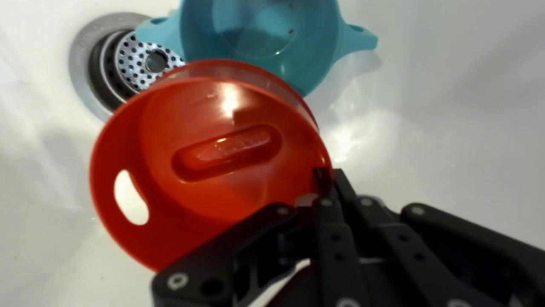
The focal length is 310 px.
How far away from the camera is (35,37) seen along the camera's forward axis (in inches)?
9.25

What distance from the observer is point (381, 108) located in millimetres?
276

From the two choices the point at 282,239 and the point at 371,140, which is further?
the point at 371,140

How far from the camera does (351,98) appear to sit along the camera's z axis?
0.281 meters

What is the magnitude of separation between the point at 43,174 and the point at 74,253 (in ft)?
0.269

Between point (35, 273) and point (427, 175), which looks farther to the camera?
point (35, 273)

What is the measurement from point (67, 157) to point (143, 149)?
16.8 cm

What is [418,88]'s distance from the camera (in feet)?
0.776

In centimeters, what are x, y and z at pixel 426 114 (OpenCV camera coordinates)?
(11.4, -3.0, 23.3)

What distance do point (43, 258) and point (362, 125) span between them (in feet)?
1.041

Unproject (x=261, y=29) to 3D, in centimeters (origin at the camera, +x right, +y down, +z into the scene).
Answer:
(-0.9, -9.4, 23.4)

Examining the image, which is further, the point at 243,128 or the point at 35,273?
the point at 35,273

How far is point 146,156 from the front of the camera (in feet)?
0.601

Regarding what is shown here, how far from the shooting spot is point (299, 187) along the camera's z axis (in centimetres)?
19.8

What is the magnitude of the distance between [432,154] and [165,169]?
7.35 inches

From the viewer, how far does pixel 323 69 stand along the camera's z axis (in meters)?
0.195

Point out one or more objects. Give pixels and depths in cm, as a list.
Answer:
- glossy plastic red lid [213,157]: 19.5 cm

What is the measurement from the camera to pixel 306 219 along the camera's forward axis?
0.124 m
